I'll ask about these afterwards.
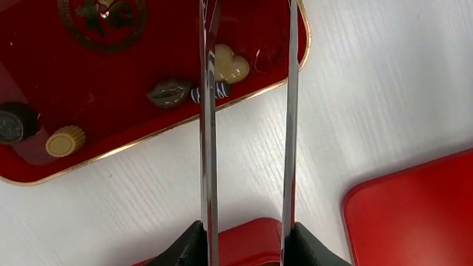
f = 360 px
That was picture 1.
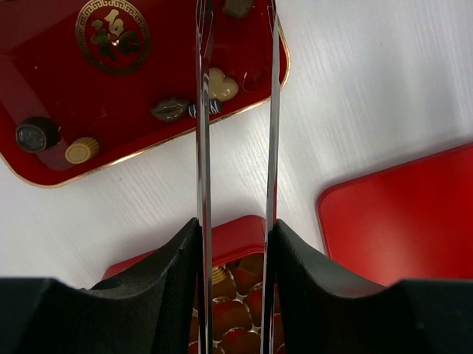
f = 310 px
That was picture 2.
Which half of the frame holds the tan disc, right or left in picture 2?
left
